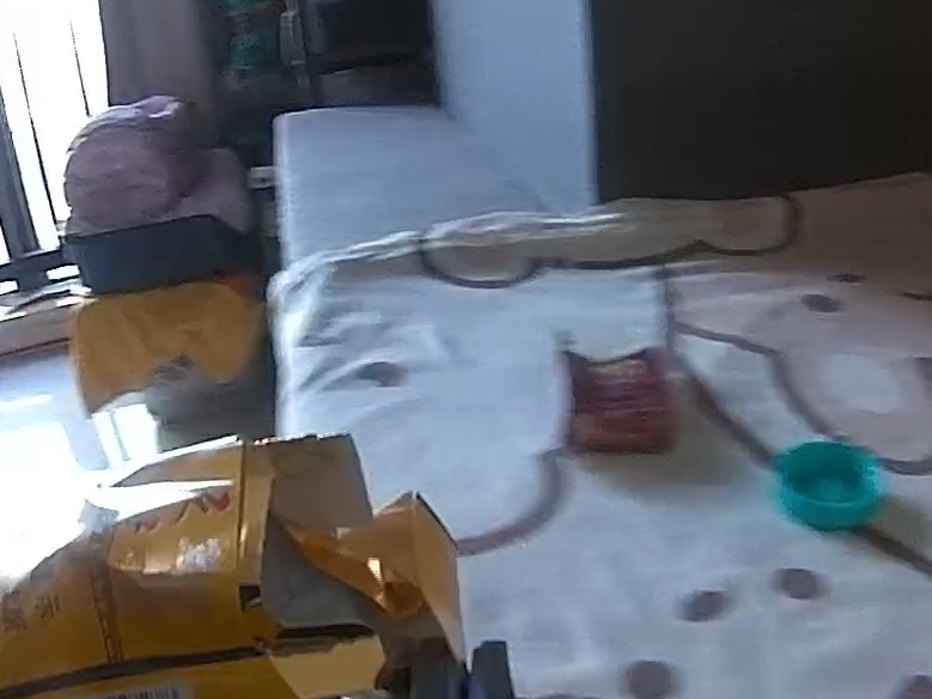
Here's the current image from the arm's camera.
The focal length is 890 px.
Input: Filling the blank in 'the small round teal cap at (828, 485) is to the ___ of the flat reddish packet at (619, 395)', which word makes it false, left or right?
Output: Left
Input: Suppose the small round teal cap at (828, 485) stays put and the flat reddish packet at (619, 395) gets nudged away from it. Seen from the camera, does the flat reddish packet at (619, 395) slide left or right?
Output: Left
